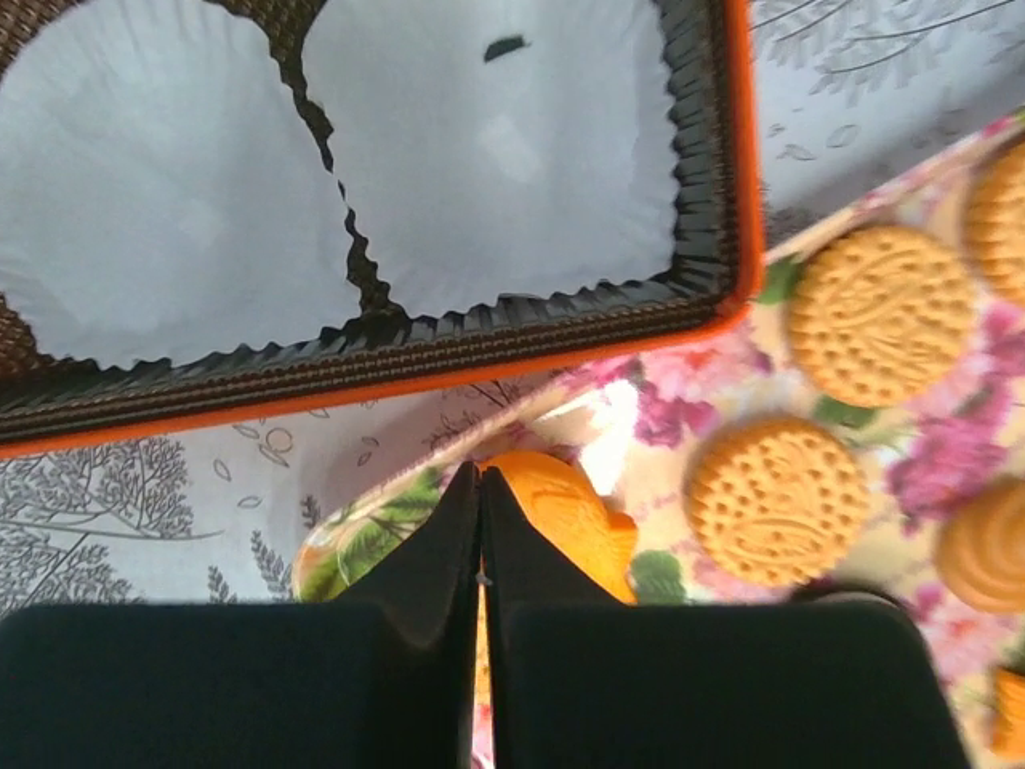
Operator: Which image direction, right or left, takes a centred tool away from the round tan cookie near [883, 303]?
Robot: left
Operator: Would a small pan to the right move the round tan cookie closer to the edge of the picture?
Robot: no
